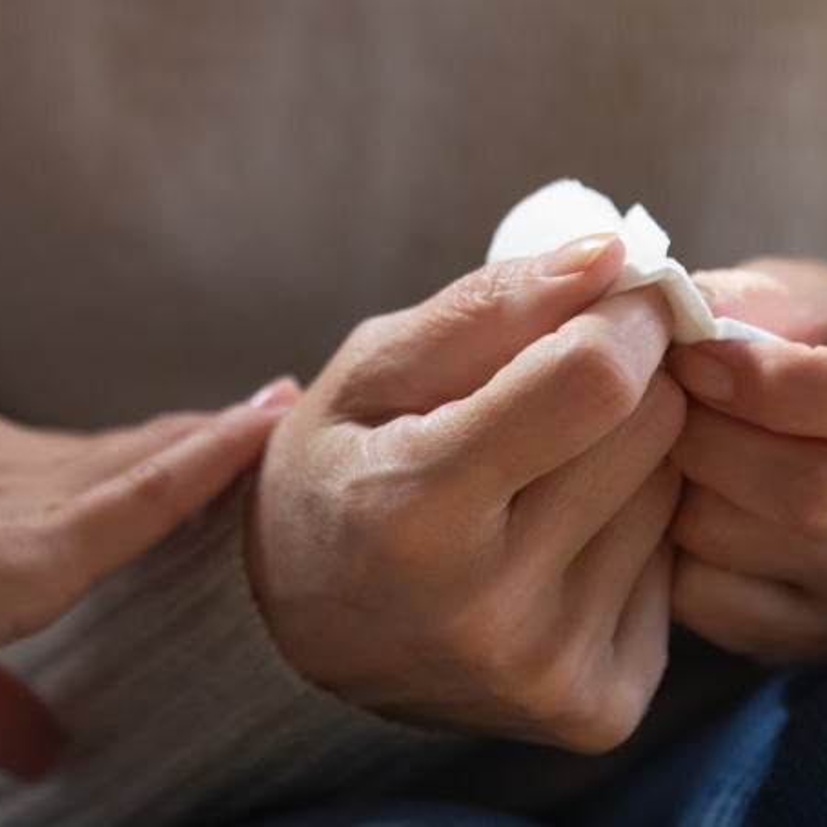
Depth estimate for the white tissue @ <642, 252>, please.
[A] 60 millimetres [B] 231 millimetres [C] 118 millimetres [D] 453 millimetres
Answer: [B]
